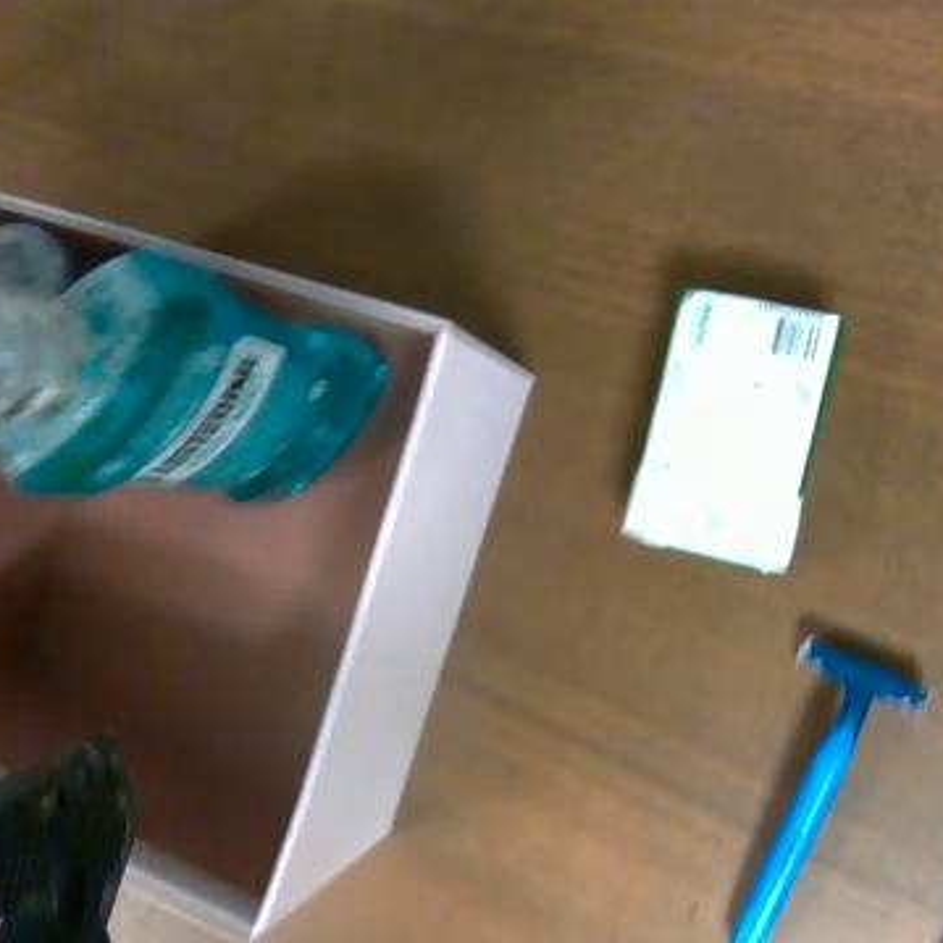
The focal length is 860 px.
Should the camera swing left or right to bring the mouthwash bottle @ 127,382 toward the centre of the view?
left
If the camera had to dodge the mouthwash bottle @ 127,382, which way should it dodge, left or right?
right
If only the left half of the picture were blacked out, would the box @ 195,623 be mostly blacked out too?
yes
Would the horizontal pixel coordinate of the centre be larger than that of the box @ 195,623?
yes
